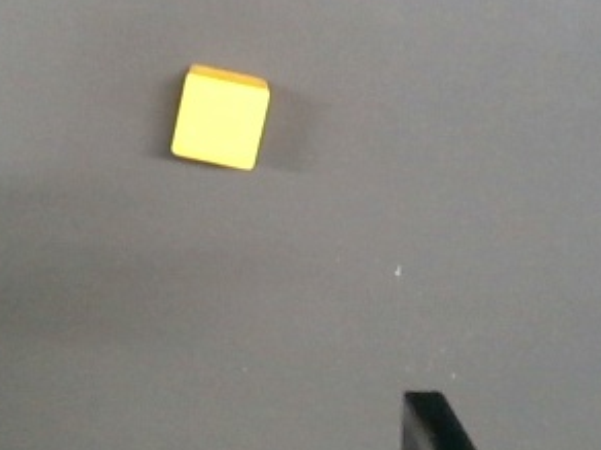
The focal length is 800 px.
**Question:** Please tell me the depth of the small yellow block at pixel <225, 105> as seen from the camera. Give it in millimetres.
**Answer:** That's 473 millimetres.

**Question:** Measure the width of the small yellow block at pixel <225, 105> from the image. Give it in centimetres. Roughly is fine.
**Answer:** About 5 centimetres across.

